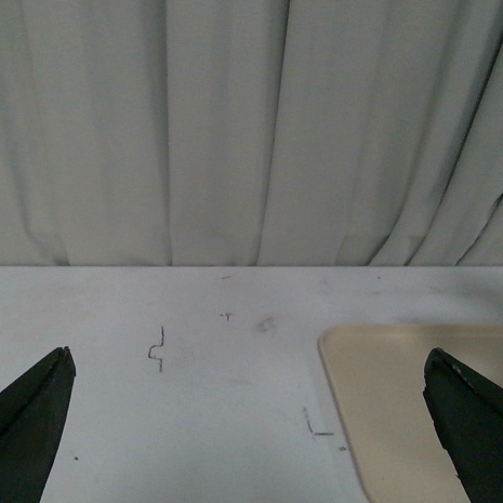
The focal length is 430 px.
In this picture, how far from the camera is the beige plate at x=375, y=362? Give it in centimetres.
45 centimetres.
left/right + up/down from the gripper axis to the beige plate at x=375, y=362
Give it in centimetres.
Just 18 centimetres to the right and 25 centimetres down.
